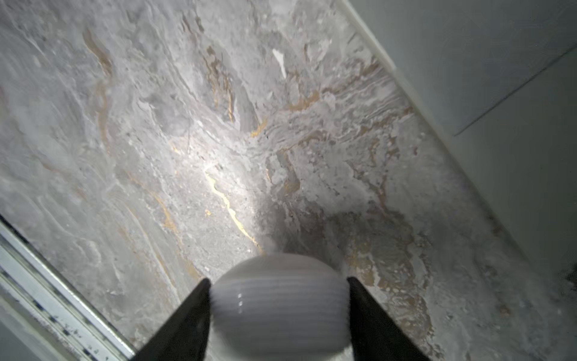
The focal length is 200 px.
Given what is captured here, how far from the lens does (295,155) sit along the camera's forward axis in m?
0.124

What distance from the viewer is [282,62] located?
0.374 feet

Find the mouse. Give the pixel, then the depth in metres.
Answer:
(279, 306), 0.071 metres

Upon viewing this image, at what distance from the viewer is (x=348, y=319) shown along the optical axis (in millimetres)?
81

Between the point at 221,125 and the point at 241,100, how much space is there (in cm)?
1.9

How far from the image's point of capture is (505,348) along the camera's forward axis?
12.8 cm

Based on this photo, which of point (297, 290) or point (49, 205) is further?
point (49, 205)

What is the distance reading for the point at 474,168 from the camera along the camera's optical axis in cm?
11.1

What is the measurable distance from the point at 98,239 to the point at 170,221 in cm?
6.9

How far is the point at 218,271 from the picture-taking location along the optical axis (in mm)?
149

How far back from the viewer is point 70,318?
7.12 inches

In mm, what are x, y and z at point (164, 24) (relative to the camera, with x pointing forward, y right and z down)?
(121, -69, -85)

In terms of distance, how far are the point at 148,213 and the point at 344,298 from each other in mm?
141

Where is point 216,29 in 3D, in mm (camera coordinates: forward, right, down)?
(116, -36, -79)

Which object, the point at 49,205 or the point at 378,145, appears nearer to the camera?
the point at 378,145

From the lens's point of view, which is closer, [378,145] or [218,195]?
[378,145]

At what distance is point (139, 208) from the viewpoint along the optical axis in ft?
0.486

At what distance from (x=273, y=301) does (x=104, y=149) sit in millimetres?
154
